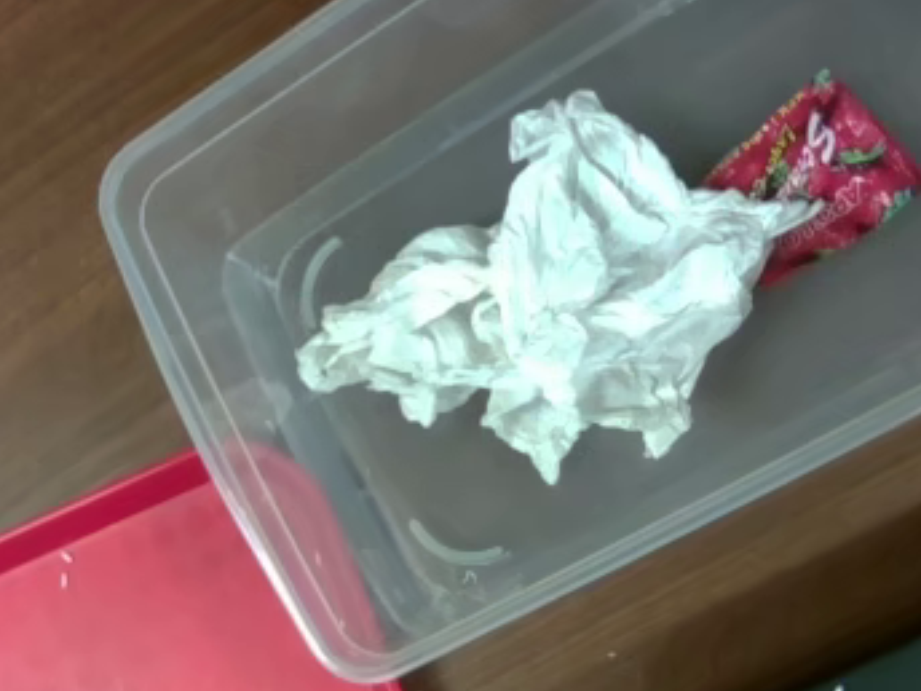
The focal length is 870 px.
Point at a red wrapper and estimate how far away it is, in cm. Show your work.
Location: (825, 156)
Endpoints: (761, 128), (853, 240)
Apparent span = √((853 - 761)² + (240 - 128)²) = 145 px
True span ≈ 5.2 cm
Distance = focal length × true span / apparent span = 870 × 5.2 / 145 = 31.2 cm
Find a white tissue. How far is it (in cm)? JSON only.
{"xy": [563, 309], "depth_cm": 30.4}
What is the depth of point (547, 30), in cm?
33.5
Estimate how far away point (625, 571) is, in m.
0.34
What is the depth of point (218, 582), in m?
0.37
